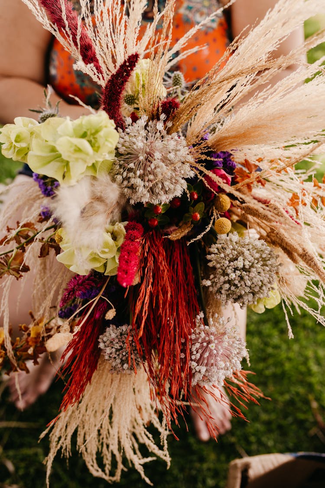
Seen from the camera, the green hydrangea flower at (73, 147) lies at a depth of 37.2 cm.
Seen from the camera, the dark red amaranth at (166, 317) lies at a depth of 45.3 cm.
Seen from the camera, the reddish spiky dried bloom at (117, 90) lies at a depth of 40.1 cm.
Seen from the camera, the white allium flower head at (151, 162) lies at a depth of 41.3 cm.
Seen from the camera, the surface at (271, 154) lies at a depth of 47.5 cm.
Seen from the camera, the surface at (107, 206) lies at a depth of 42.6 cm.
